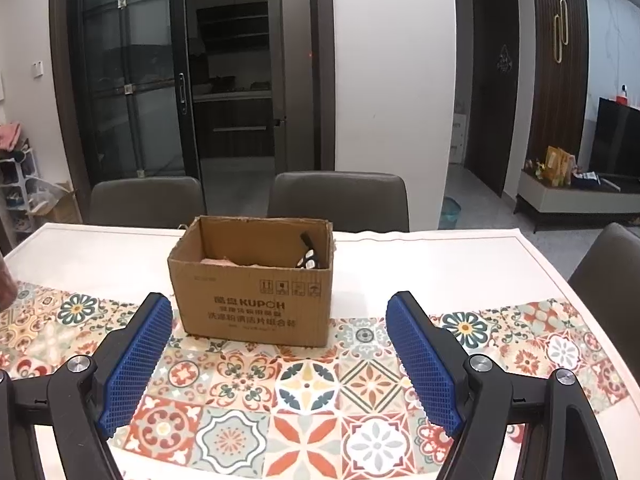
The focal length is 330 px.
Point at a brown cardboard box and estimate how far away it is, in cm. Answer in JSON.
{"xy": [272, 302], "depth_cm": 44.0}
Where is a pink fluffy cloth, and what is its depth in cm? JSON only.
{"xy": [4, 137], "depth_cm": 146.2}
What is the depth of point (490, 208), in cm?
242.3
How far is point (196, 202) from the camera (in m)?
0.86
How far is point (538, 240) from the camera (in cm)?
189.7
